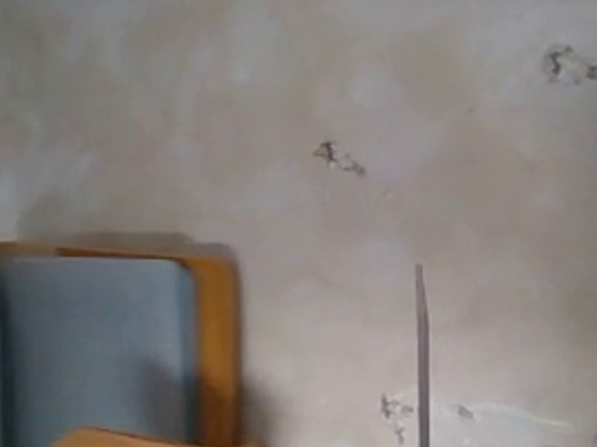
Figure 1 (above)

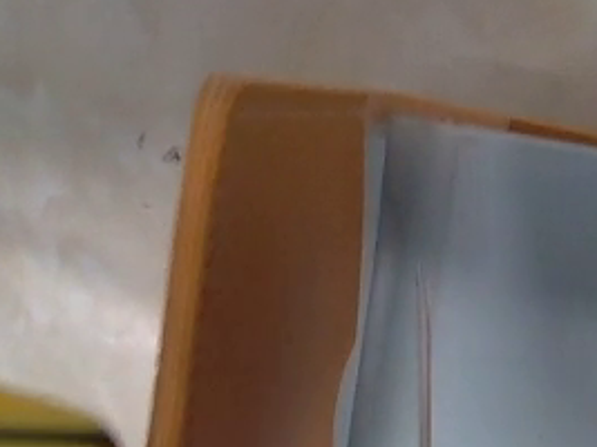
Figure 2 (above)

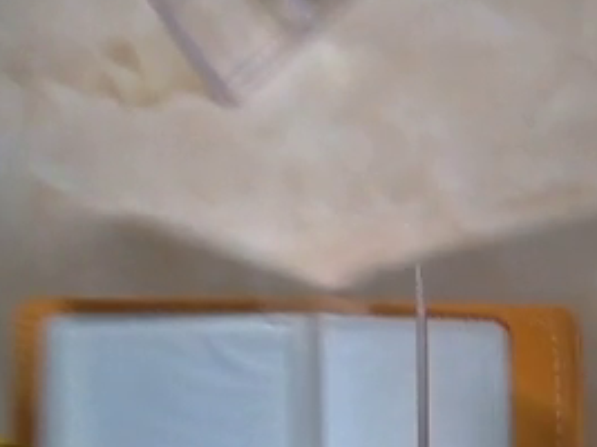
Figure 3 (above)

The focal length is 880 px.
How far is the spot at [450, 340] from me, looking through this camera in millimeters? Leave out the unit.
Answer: 178
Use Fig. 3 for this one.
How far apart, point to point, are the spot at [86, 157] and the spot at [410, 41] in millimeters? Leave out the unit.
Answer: 103
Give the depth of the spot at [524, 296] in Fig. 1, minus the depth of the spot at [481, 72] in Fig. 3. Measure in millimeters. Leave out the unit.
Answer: -48
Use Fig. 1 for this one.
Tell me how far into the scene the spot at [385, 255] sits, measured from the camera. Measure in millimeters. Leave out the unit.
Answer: 182
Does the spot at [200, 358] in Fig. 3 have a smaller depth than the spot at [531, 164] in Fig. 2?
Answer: No.
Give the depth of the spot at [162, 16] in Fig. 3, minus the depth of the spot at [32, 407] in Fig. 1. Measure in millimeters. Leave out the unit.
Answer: 37
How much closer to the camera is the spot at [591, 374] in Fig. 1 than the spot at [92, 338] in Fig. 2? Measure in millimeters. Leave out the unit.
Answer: 71
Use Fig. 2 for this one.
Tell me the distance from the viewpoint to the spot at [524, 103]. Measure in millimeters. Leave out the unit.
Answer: 160
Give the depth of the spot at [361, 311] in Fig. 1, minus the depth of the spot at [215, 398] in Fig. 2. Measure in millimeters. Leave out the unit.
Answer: 86
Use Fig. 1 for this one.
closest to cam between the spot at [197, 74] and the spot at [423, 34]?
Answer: spot at [423, 34]
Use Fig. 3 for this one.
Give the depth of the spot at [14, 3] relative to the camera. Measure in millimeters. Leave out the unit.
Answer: 282
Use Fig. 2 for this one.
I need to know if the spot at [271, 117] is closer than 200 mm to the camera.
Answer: Yes.
